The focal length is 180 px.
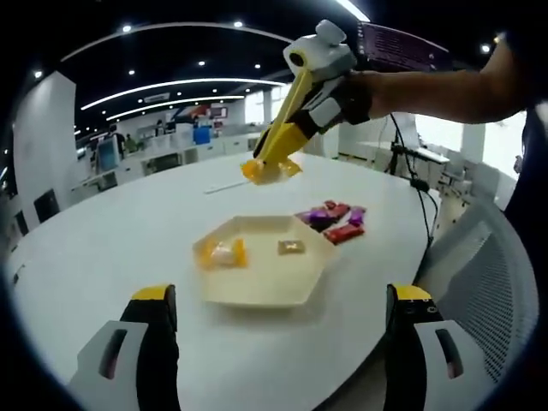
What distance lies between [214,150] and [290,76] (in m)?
4.286

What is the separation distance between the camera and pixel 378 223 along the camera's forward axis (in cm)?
38.1

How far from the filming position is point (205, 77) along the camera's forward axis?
12.647ft

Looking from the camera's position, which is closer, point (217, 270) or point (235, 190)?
point (217, 270)

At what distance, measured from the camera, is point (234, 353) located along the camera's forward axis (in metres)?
0.145

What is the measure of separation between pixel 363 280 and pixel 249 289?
0.547ft

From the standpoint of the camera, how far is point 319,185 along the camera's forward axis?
61.1 cm

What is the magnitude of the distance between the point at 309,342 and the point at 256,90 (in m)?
6.546

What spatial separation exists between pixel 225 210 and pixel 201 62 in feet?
15.426

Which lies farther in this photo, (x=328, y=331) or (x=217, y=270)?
(x=217, y=270)

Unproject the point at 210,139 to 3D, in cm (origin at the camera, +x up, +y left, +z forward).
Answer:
(98.2, 100.0, 232.2)

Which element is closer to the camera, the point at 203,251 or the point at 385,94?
the point at 385,94

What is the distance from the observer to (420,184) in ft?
1.930

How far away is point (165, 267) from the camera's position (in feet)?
0.847

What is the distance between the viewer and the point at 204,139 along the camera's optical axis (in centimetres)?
229.2

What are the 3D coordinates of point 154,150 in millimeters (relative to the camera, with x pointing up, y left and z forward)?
(753, 1618, 1834)

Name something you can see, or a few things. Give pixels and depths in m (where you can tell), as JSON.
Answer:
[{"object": "cream hexagonal tray", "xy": [294, 288], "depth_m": 0.230}, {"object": "small brown-wrapped sweet", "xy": [292, 248], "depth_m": 0.297}, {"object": "white table", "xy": [111, 248]}, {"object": "grey mesh chair", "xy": [489, 283]}]

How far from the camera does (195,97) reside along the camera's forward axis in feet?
16.319
